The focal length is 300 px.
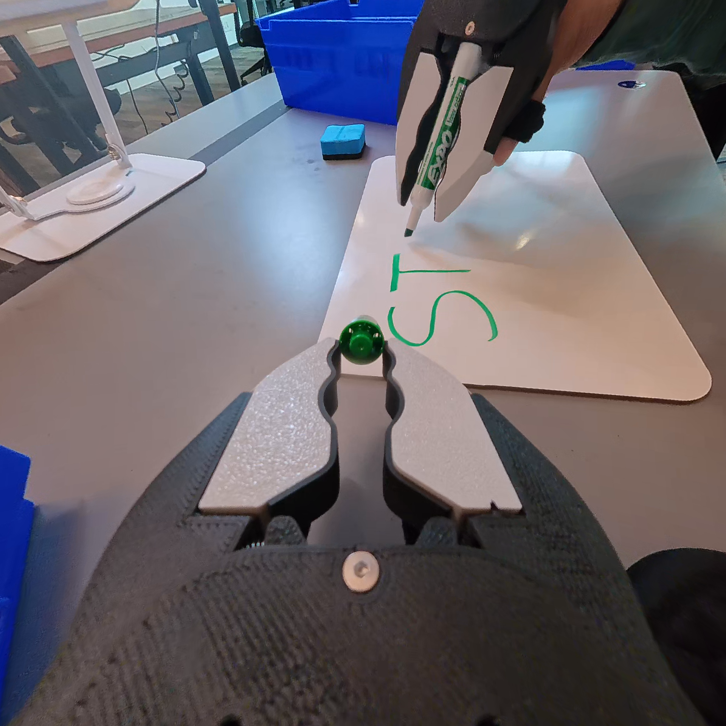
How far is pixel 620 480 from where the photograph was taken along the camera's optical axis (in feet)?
0.480

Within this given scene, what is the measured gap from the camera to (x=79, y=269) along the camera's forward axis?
289 millimetres

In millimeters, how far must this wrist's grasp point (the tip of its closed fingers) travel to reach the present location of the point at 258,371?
91

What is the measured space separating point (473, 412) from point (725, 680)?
0.389ft

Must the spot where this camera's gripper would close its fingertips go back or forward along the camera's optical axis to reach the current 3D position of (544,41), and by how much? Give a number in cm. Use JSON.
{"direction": "forward", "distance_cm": 2.3}

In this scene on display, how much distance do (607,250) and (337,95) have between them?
447 millimetres

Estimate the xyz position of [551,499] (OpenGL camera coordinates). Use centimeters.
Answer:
(4.0, -2.9, -6.5)

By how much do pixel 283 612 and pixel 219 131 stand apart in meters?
0.635

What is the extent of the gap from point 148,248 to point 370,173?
25.0 centimetres

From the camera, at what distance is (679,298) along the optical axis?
0.681ft

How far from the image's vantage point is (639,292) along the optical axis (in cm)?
21.4

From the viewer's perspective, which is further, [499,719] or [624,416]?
[624,416]

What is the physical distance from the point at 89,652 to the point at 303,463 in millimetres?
42

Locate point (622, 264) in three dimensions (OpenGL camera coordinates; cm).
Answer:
(19.7, 7.4, -23.1)

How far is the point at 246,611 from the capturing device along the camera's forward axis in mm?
45

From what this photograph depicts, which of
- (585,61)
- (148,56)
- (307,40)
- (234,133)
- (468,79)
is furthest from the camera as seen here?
(148,56)

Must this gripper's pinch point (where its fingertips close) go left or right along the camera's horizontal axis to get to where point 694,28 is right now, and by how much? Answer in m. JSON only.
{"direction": "right", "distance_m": 0.224}

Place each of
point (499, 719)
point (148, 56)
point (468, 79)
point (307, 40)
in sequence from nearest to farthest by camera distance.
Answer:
point (499, 719)
point (468, 79)
point (307, 40)
point (148, 56)

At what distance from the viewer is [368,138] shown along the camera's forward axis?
0.420 metres

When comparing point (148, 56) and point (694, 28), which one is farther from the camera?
point (148, 56)

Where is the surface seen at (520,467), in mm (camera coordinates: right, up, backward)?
(37, -25, -72)

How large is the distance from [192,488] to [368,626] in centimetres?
4.6

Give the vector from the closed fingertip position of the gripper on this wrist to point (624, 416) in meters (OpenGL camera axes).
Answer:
(0.142, -0.037, -0.020)

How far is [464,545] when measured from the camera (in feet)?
0.210

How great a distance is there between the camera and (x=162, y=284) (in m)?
0.265

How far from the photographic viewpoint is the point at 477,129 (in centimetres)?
20.0

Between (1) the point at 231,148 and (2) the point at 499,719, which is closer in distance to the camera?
(2) the point at 499,719
